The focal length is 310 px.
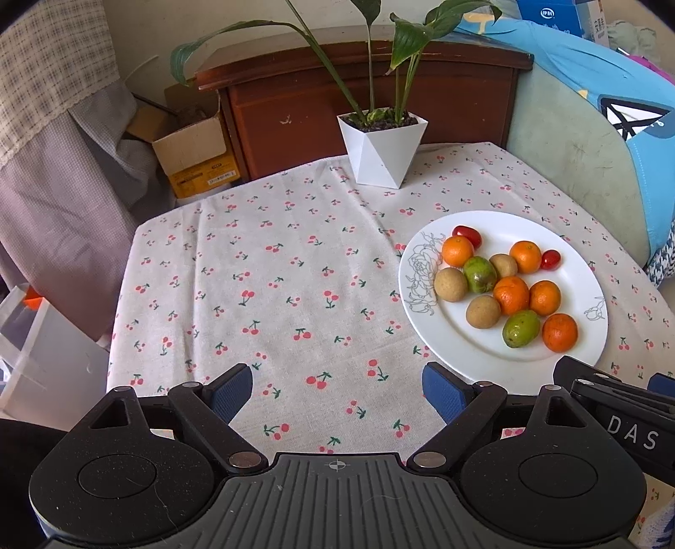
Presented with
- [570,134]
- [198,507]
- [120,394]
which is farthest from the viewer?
[570,134]

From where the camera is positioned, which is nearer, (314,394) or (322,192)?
(314,394)

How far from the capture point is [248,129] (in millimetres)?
358

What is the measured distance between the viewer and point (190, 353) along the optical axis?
24.5 centimetres

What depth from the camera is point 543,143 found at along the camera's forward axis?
39.6cm

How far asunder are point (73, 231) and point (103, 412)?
490 millimetres

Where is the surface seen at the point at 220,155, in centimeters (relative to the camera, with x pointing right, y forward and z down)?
(-21.4, 50.0, -24.5)

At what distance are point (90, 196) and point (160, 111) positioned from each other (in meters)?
0.353

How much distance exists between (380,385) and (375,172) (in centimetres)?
25.9

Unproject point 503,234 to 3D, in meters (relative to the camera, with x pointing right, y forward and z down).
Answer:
(0.174, 0.297, -0.060)

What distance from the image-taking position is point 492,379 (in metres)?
0.198

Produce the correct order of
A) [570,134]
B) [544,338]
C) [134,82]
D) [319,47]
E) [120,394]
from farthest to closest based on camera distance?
[134,82] → [570,134] → [319,47] → [544,338] → [120,394]

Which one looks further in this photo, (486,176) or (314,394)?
(486,176)

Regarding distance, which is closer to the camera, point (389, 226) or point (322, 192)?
point (389, 226)

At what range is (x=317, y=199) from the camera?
376mm

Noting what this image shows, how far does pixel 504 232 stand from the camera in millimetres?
297

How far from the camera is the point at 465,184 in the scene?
379 millimetres

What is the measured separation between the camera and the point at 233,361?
0.780 ft

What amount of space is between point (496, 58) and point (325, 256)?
0.397 meters

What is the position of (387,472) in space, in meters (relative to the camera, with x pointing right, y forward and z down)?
(0.010, 0.056, 0.037)

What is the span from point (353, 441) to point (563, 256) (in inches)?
10.62

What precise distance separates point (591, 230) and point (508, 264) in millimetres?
188

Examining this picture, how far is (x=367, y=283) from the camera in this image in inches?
11.04
